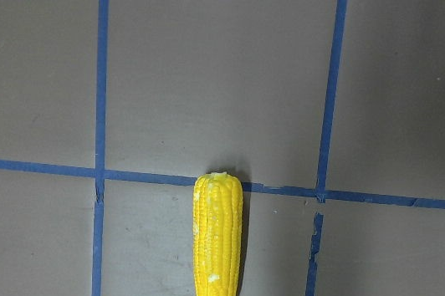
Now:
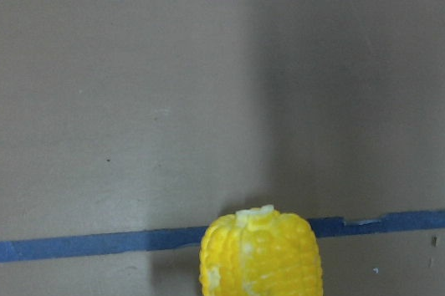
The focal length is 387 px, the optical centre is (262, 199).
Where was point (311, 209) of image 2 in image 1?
[249, 178]
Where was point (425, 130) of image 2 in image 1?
[307, 150]
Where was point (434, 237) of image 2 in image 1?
[305, 200]
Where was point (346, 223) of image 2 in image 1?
[264, 187]
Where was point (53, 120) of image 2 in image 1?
[142, 121]
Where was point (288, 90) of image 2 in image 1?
[245, 123]
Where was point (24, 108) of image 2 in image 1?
[131, 114]
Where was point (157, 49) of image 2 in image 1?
[190, 97]
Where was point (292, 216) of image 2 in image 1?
[233, 178]
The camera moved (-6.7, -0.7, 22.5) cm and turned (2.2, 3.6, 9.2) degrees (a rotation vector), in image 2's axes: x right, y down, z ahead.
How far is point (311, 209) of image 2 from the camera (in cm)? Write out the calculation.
Same point in image 1: (249, 178)
Lens distortion: small
Without the rotation = (249, 178) rotated by (-2.2, -3.6, -9.2) degrees = (223, 197)
Disparity in x = 223 − 311 = -88 px
Pixels from centre = 223 − 262 = -39 px
Depth = (focal length × move right − pixels from centre × move ahead) ÷ disparity = (387 × (-6.7) − (-39) × 22.5) ÷ (-88) = (-2592.9 − (-877.5)) ÷ (-88) = -1715.4 ÷ (-88) = 19.5 cm
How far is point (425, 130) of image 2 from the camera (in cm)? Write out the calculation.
Same point in image 1: (307, 150)
Lens distortion: small
Without the rotation = (307, 150) rotated by (-2.2, -3.6, -9.2) degrees = (275, 161)
Disparity in x = 275 − 425 = -150 px
Pixels from centre = 275 − 262 = 13 px
Depth = (focal length × move right − pixels from centre × move ahead) ÷ disparity = (387 × (-6.7) − 13 × 22.5) ÷ (-150) = (-2592.9 − 292.5) ÷ (-150) = -2885.4 ÷ (-150) = 19.2 cm
